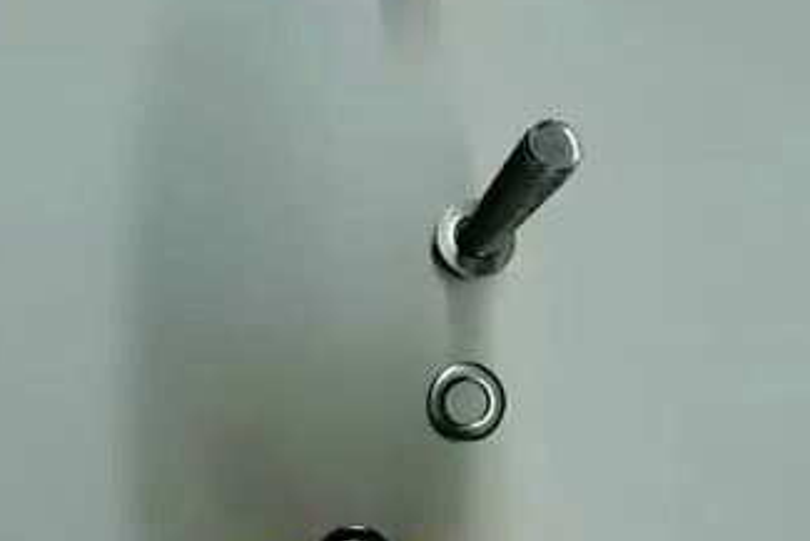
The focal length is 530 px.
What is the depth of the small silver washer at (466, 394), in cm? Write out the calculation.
Physical size ≈ 1.9 cm
Edge pixels: (466, 362), (466, 440)
Size in the image = 440 − 362 = 78 px
Depth = focal length × physical size / size in the image = 530 × 1.9 / 78 = 12.9 cm
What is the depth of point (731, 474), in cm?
11.9
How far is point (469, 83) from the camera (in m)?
0.135
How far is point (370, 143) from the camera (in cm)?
13.4
